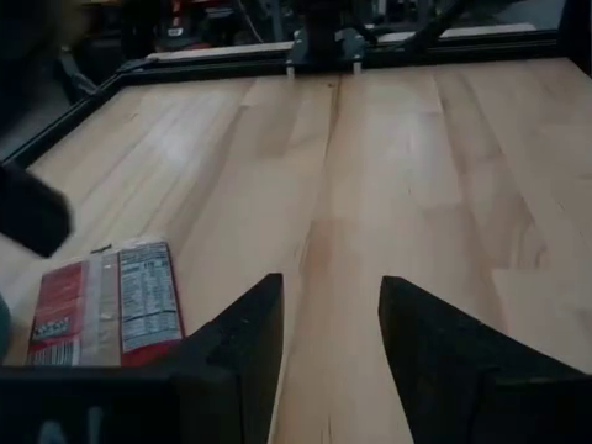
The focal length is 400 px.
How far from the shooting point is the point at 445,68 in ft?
1.915

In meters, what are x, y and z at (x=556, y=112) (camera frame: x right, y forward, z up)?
(0.295, 0.445, 0.123)

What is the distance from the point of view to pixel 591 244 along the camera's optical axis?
28.9 centimetres

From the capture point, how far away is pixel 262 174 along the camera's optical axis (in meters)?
0.421

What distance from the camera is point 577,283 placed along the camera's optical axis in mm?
265

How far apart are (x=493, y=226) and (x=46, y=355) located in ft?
1.125

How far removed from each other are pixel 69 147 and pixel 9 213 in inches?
16.63

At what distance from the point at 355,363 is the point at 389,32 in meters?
0.617

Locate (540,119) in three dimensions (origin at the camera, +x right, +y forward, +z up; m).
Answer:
(0.273, 0.439, 0.115)

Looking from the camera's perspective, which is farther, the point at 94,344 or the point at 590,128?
the point at 590,128

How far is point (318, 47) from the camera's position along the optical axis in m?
0.626

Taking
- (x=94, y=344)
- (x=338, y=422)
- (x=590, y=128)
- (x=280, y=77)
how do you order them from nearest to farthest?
(x=338, y=422), (x=94, y=344), (x=590, y=128), (x=280, y=77)

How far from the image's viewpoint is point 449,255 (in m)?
0.299

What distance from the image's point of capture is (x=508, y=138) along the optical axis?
0.415m

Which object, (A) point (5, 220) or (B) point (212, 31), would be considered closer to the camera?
(A) point (5, 220)

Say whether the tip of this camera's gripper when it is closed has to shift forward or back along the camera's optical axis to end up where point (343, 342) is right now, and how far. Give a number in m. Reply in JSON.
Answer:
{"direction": "forward", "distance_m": 0.144}

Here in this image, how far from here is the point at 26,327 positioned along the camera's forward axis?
29.6cm

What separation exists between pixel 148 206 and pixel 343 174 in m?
0.198

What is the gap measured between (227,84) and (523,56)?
0.445m

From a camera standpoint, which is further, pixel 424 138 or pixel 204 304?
pixel 424 138

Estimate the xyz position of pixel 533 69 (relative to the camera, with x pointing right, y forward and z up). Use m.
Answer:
(0.327, 0.543, 0.210)

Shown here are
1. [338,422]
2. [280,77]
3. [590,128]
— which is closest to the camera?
[338,422]

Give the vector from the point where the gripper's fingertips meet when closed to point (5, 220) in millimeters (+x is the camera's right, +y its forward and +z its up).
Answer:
(-133, 58, 21)

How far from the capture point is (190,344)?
67mm

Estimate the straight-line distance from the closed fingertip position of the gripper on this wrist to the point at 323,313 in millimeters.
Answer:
169

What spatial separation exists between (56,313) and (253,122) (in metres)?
0.321

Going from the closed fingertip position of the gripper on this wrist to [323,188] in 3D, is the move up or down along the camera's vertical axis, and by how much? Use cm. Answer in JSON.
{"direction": "up", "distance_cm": 5.3}
